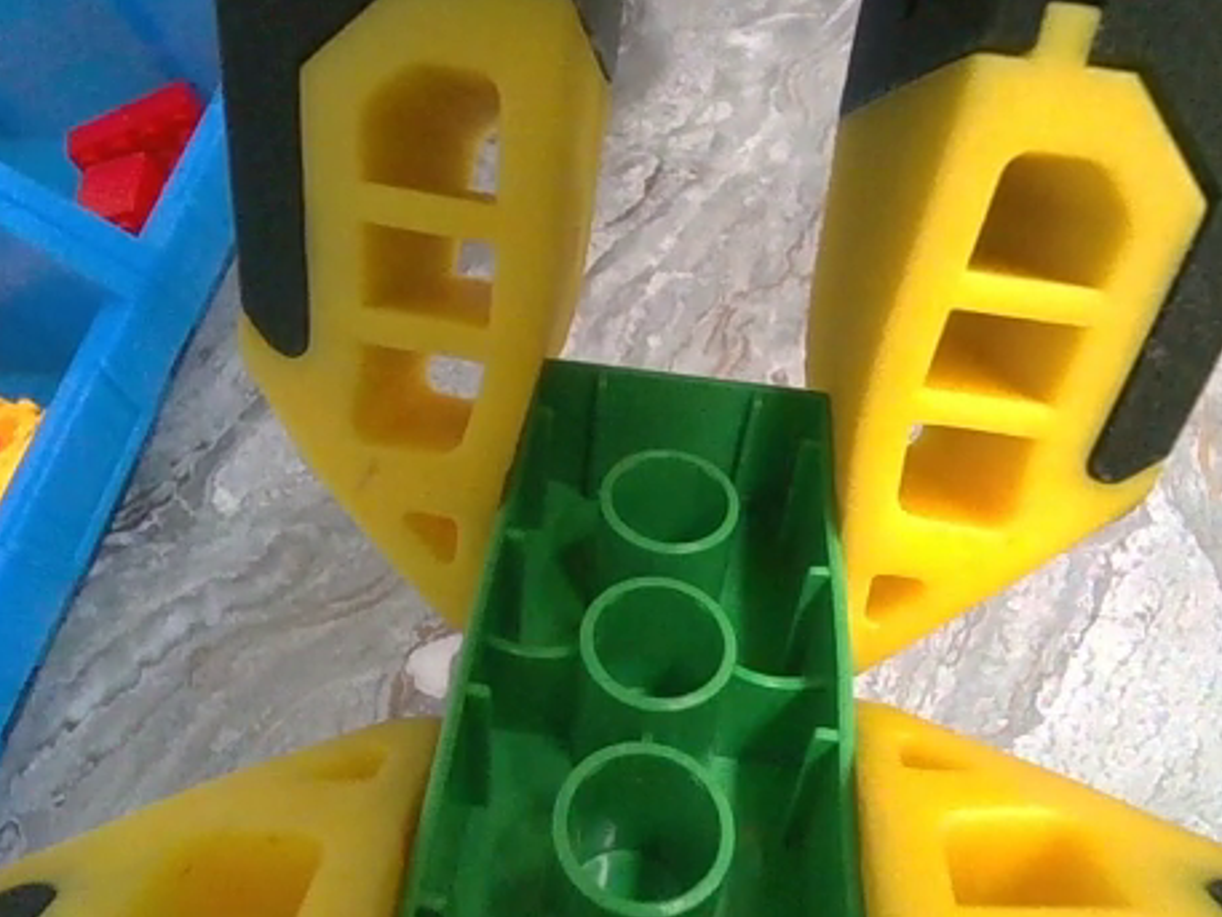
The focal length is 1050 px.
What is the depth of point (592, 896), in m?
0.071
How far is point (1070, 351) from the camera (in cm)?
8.2
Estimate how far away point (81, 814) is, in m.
0.347
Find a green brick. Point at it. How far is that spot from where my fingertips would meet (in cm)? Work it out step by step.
Where the fingertips would meet: pixel (618, 778), depth: about 9.3 cm
Green brick: pixel (635, 851), depth: about 8.5 cm
Ahead = object depth - fingertip depth = 8.5 - 9.3 = -0.8 cm
Right of the fingertips: about 0.1 cm
Down from the fingertips: about 0.3 cm
Distance = sqrt(ahead^2 + right^2 + down^2) = sqrt((-0.8)^2 + 0.1^2 + 0.3^2) = 0.9 cm
